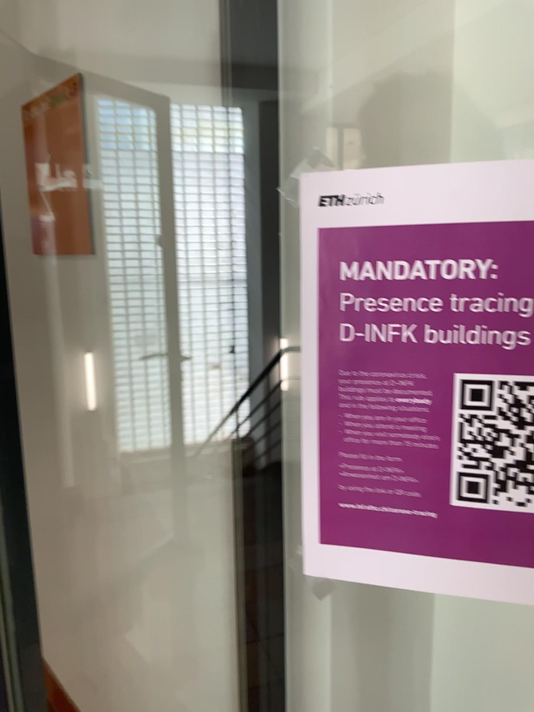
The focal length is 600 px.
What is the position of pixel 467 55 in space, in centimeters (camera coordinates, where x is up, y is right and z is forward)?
(45, 31, 93)

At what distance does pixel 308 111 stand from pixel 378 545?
1.98 feet

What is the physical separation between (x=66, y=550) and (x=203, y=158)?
4.78ft

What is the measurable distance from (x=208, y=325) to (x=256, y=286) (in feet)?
0.78

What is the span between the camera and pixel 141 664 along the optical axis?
1.55 metres

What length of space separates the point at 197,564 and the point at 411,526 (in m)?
0.93

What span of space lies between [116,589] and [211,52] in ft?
4.43

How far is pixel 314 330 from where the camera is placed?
44cm

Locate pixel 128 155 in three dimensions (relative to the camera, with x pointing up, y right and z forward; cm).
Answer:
(42, -30, 129)

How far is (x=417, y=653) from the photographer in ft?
3.53

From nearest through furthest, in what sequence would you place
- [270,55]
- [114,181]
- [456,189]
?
1. [456,189]
2. [270,55]
3. [114,181]

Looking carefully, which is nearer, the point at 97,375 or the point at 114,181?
the point at 114,181

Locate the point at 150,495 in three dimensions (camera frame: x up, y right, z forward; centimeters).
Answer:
(-34, -27, 140)

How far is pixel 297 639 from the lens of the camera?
976 mm

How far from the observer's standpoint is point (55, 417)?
182 cm

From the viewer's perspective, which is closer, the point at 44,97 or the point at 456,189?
the point at 456,189

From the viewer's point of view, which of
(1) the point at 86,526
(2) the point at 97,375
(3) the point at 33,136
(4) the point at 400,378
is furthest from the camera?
(1) the point at 86,526

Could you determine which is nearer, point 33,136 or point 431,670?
point 431,670

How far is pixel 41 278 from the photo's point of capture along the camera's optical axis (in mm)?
1813

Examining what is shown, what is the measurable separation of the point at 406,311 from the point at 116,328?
1.12 meters

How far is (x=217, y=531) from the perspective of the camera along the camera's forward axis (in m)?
1.18

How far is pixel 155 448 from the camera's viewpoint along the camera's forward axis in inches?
53.0

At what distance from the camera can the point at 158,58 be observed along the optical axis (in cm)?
113
